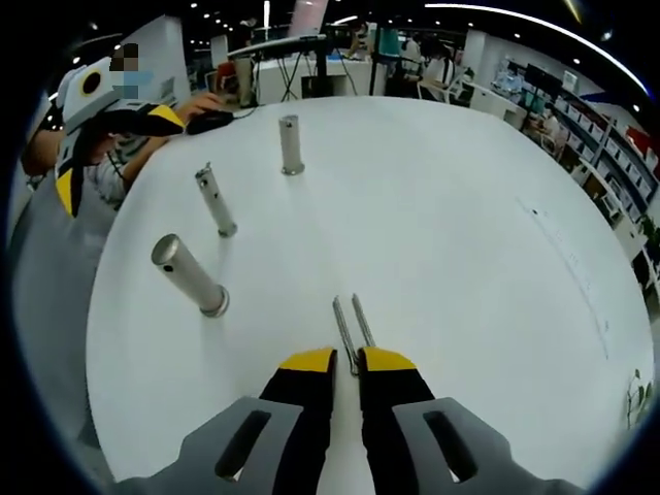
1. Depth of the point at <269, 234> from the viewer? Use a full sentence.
The point at <269, 234> has a depth from the camera of 174 mm.
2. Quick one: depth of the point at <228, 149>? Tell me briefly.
The depth of the point at <228, 149> is 272 mm.
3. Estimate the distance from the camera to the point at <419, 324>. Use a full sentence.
The range from the camera to the point at <419, 324> is 133 mm.
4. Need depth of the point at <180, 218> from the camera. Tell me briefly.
The depth of the point at <180, 218> is 184 mm.
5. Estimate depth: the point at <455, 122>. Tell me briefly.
The scene depth at the point at <455, 122> is 412 mm.
